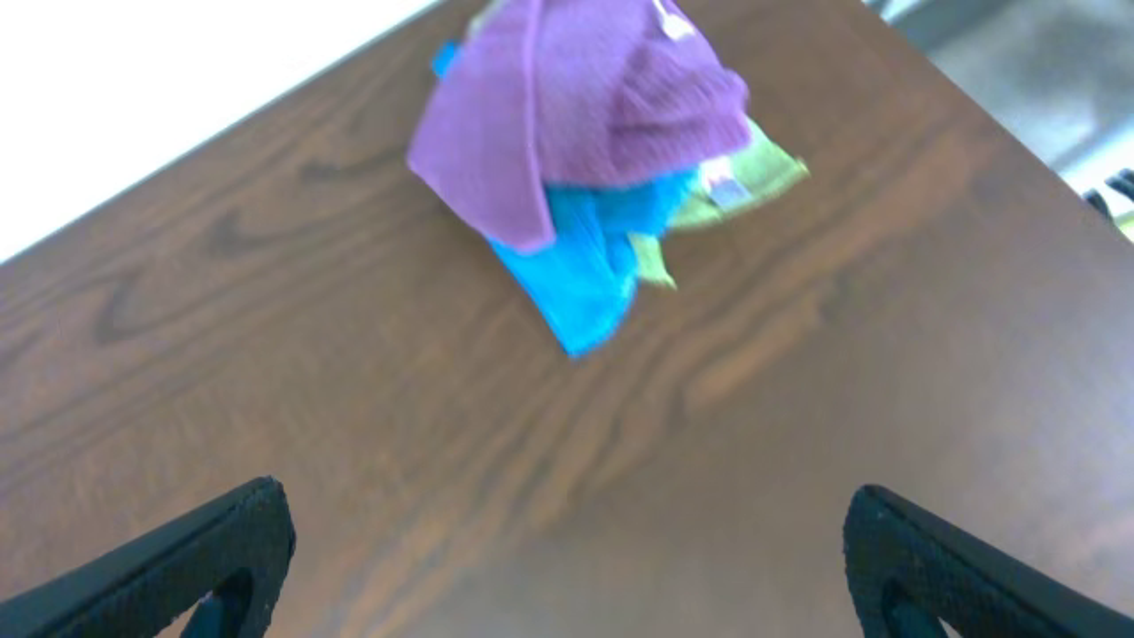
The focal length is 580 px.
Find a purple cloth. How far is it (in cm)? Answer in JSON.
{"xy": [580, 103], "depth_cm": 31.1}
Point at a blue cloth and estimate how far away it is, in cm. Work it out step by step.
Location: (576, 277)
Endpoints: (547, 184), (636, 265)
Apparent size = √((636 − 547)² + (265 − 184)²) = 120 px
Physical size ≈ 6.8 cm
Depth = focal length × physical size ÷ apparent size = 580 × 6.8 ÷ 120 = 32.9 cm
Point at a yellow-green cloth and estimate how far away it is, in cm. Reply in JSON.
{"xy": [769, 171], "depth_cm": 35.4}
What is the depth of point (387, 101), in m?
0.403
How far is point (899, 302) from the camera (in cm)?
33.5
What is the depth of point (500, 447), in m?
0.331
